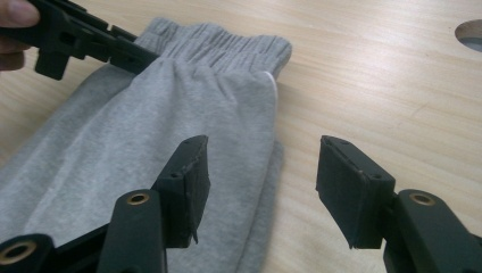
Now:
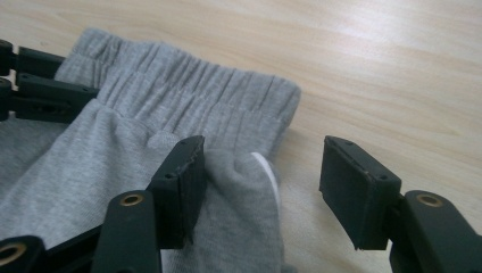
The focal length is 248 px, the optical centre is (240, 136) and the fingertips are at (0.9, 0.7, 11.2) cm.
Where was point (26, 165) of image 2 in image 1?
[107, 99]
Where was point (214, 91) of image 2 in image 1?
[238, 48]
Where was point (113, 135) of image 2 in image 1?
[173, 72]
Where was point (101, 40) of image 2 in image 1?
[165, 24]
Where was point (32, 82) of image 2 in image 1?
[123, 40]
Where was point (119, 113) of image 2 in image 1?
[178, 61]
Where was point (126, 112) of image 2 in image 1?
[183, 59]
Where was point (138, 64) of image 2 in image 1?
[192, 34]
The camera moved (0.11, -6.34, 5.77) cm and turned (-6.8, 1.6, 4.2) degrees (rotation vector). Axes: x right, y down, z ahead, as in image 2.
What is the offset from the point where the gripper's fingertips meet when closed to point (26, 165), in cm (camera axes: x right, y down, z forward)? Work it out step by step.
In image 1: (107, 99)
Lens distortion: small
Corrected for the turn = (107, 99) rotated by (6.8, -1.6, -4.2) degrees = (91, 78)
Parallax in y = 78 - 165 = -87 px
Pixels from centre = 78 - 136 = -58 px
Depth = (focal length · move down - pixels from centre · move ahead) / parallax = (248 · (-6.34) - (-58) · 5.77) / (-87) = (-1572.32 - (-334.66)) / (-87) = -1237.66 / (-87) = 14.2 cm
Right of the camera ≈ -12.4 cm
Down from the camera ≈ 1.7 cm
From the fingertips = (right, down, depth) - fingertips = (-12.4, 1.7, 14.2) - (0.9, 0.7, 11.2) = (-13.3, 1.0, 3.0) cm
Between the fingers? no
